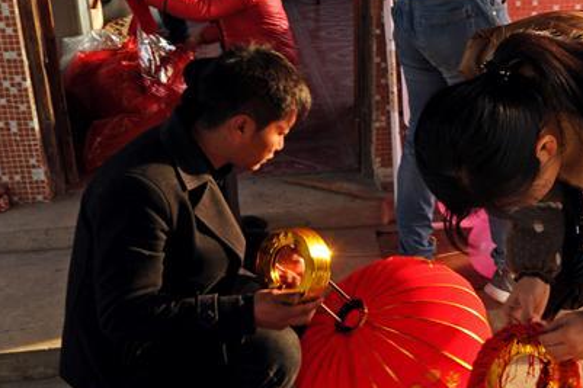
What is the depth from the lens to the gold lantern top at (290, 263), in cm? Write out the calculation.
Edge pixels: (256, 263), (332, 263)
Real span across the view ≈ 22.5 cm
Apparent span = 332 - 256 = 76 px
Focal length ≈ 820 px
Depth = focal length × real span / apparent span = 820 × 22.5 / 76 = 242.8 cm
